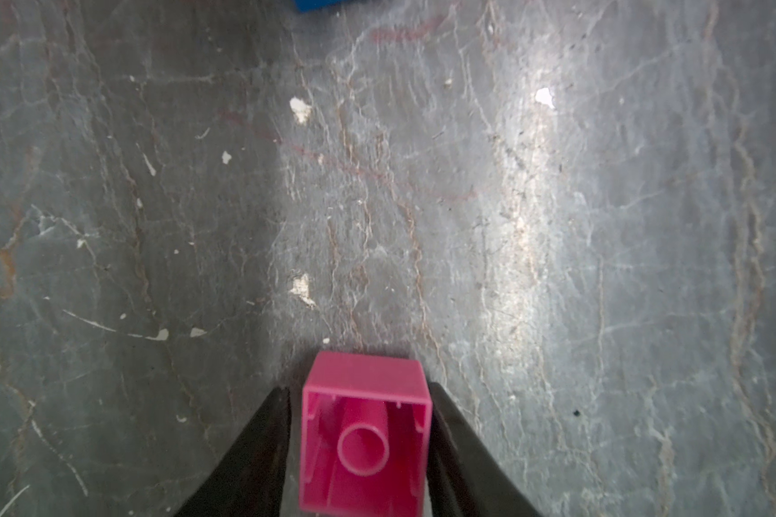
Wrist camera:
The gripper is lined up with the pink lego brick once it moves 0.1 inches right and 0.6 inches up.
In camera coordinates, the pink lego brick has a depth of 3.1 inches.
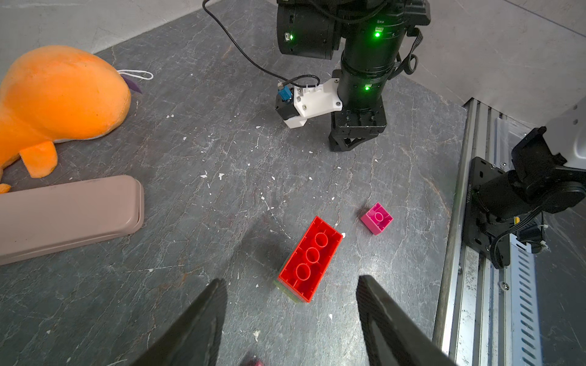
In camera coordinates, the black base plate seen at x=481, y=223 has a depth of 13.4 inches.
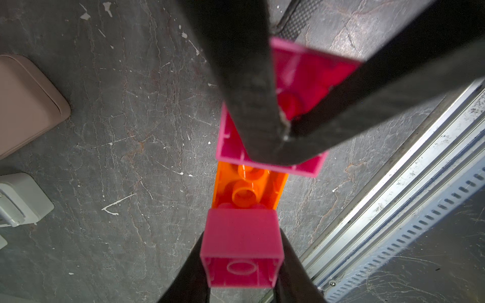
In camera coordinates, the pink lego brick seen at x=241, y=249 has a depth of 2.5 inches.
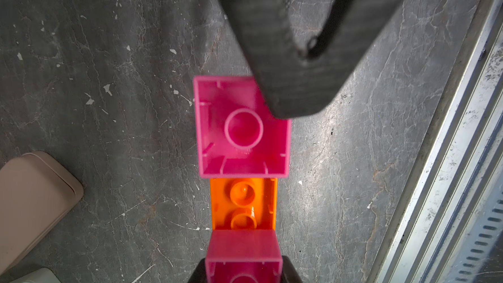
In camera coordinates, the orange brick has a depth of 3.6 inches.
